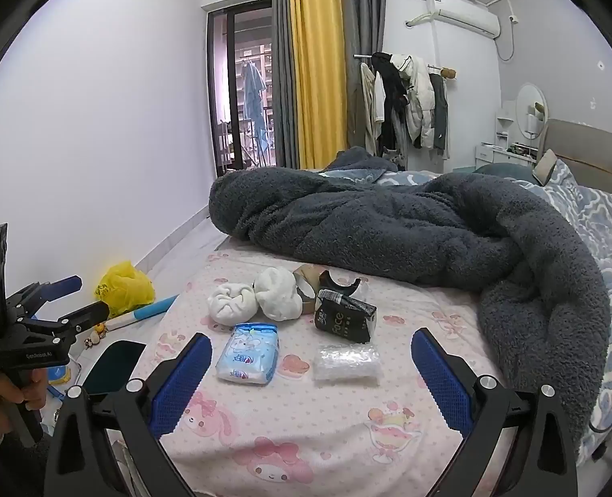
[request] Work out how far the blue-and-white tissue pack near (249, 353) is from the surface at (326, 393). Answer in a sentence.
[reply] Measured point to point, the blue-and-white tissue pack near (249, 353) and the surface at (326, 393) are 8.8 centimetres apart.
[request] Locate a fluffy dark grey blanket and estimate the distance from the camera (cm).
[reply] (392, 226), 38.7 centimetres
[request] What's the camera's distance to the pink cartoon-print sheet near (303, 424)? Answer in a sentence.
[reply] Looking through the camera, the pink cartoon-print sheet near (303, 424) is about 17.8 centimetres away.
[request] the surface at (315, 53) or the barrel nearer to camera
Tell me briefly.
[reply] No barrel in view, so I can't say.
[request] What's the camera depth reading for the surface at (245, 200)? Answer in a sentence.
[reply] From where the picture was taken, the surface at (245, 200) is about 46.3 centimetres away.
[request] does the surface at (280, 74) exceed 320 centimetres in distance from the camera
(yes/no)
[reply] No
